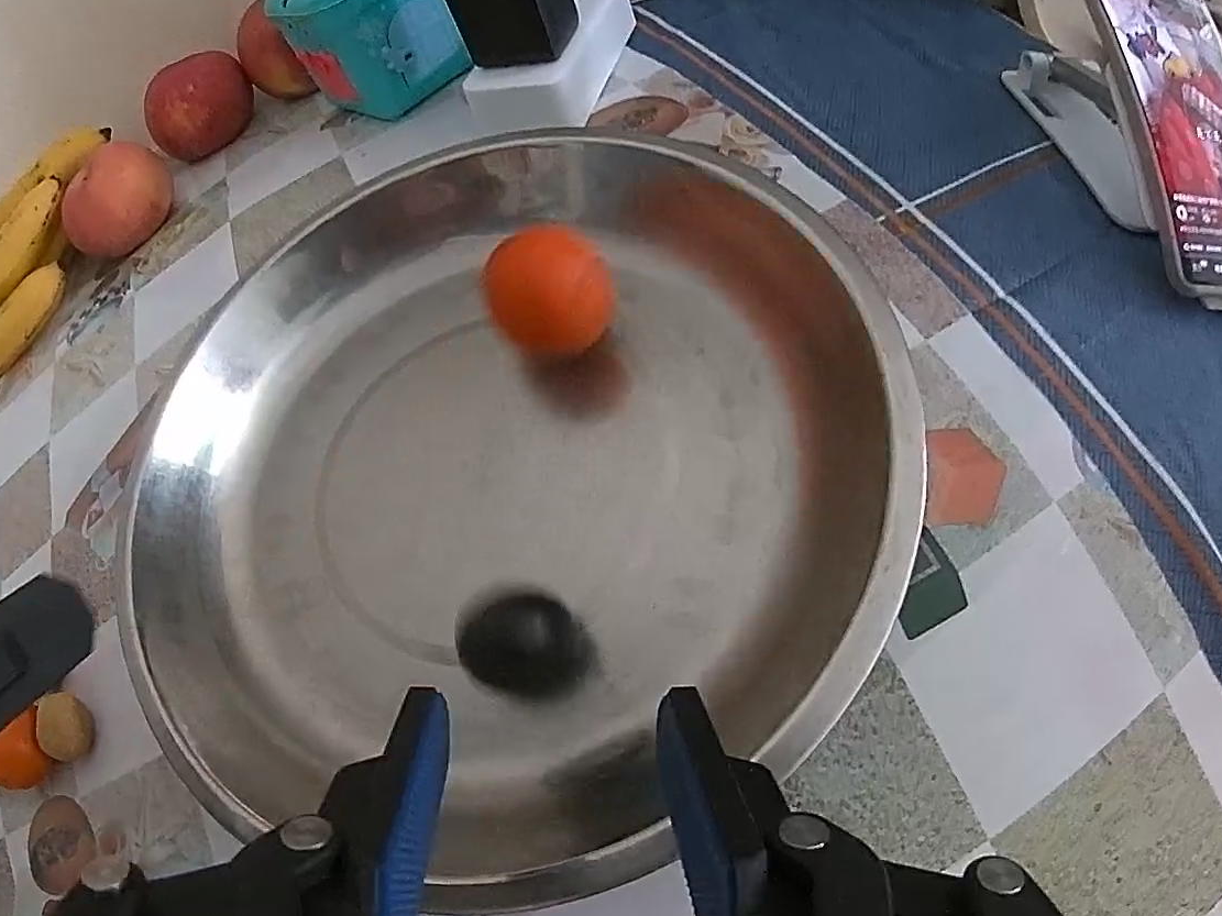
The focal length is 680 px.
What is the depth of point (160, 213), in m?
0.314
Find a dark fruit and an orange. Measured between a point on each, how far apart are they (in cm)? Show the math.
Dark fruit: at (524, 642), depth ≈ 17.5 cm
Orange: at (548, 290), depth ≈ 17.5 cm
Offset across the image ≈ 9.5 cm
Depth offset = 17.5 - 17.5 = 0.0 cm
Straight-line distance = sqrt(offset across the image^2 + depth offset^2) = sqrt(9.5^2 + 0.0^2) = 9.5 cm
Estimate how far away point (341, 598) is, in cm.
19.4
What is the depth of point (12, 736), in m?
0.186
